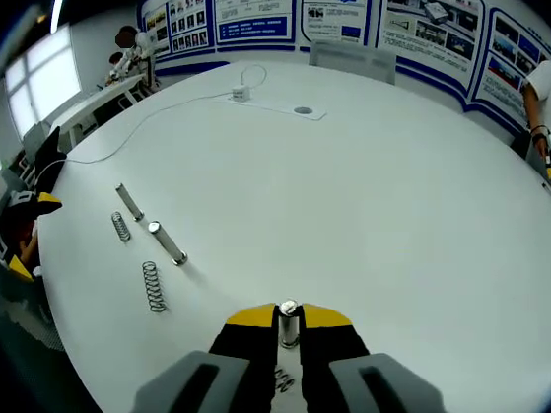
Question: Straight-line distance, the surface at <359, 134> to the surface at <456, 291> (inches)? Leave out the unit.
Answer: 12.1

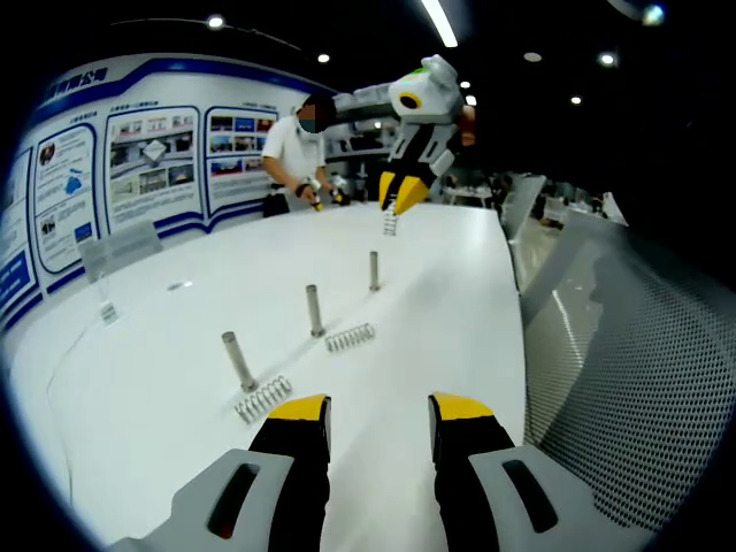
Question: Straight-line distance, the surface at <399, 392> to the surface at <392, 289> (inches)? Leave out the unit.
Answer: 7.8

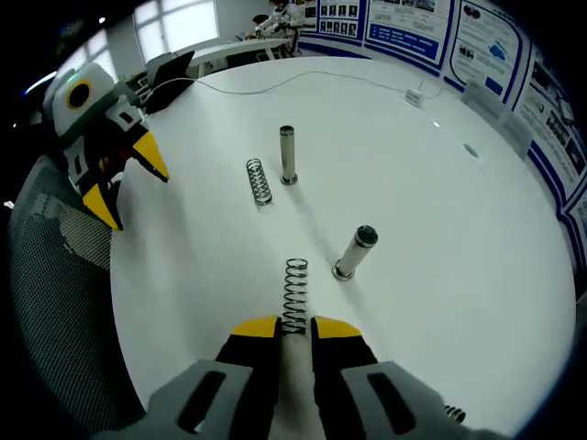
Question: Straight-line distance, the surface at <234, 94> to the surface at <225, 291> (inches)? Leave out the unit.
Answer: 14.9

